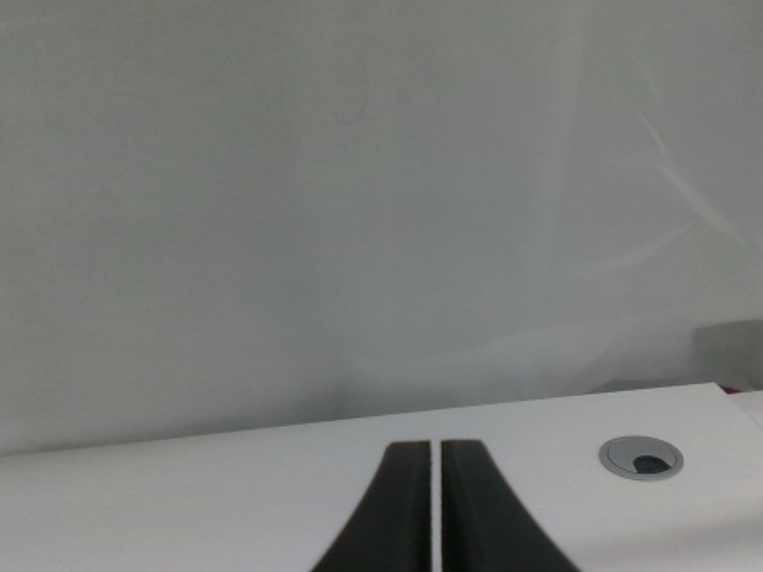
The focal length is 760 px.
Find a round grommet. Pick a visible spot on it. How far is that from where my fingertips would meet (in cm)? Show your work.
Where the fingertips would meet: at (447, 503), depth ~ 11.9 cm
Round grommet: at (642, 459), depth ~ 53.2 cm
Ahead = object depth - fingertip depth = 53.2 - 11.9 = 41.3 cm
Right of the fingertips ~ 16.0 cm
Down from the fingertips ~ 8.1 cm
Straight-line distance = sqrt(ahead**2 + right**2 + down**2) = sqrt(41.3**2 + 16.0**2 + 8.1**2) = 45.0 cm
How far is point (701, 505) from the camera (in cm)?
47.9
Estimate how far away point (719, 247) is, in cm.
66.1
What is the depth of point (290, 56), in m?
0.534
